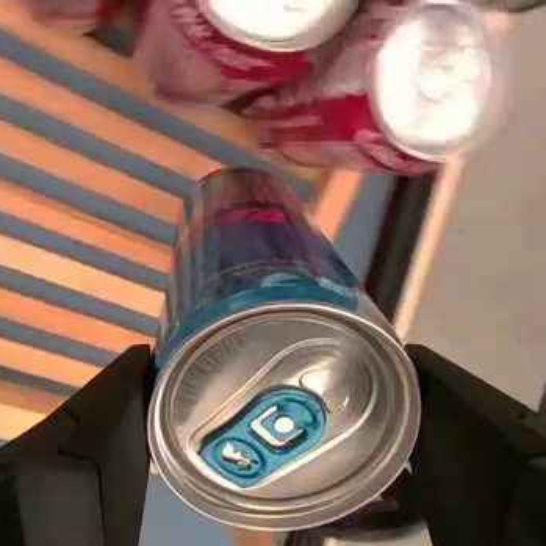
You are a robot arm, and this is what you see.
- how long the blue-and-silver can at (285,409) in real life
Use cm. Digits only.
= 7
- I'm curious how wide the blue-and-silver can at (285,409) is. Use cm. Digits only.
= 5
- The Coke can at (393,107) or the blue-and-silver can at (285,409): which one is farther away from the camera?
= Coke can
